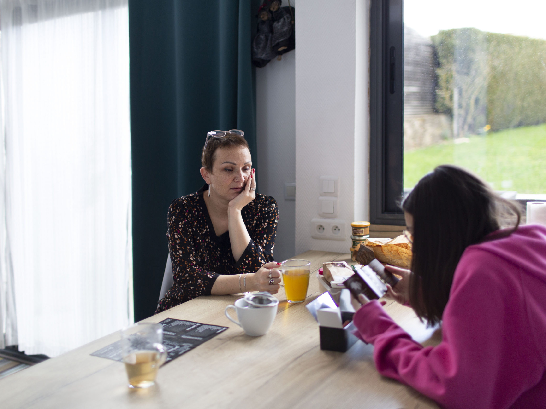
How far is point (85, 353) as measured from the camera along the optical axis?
930 mm

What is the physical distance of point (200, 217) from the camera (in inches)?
66.3

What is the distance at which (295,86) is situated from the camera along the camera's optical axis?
2137 millimetres

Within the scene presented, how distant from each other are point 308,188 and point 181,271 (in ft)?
2.57

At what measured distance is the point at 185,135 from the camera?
2209mm

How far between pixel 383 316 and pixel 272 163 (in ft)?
4.92

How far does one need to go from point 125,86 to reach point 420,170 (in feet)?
5.42

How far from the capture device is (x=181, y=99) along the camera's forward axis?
7.25ft

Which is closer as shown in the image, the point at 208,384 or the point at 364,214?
the point at 208,384

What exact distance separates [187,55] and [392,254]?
1401mm

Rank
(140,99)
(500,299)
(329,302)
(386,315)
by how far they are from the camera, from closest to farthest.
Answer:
1. (500,299)
2. (386,315)
3. (329,302)
4. (140,99)

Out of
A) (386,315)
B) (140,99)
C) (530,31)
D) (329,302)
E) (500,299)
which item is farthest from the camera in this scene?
(140,99)

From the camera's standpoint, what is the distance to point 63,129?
267 centimetres

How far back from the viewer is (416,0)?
1.95 metres

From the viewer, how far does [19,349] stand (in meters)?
2.84

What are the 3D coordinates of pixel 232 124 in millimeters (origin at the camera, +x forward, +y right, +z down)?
(2181, -199, -393)

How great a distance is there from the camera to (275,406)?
716 millimetres

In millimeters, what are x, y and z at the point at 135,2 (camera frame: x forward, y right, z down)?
(2223, -694, -1022)

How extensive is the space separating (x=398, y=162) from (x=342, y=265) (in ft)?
2.80

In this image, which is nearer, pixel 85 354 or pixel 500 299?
pixel 500 299

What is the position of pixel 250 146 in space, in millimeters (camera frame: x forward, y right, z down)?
(2132, -111, -278)

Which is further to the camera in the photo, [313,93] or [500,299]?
[313,93]

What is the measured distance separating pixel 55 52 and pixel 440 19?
2.16 metres
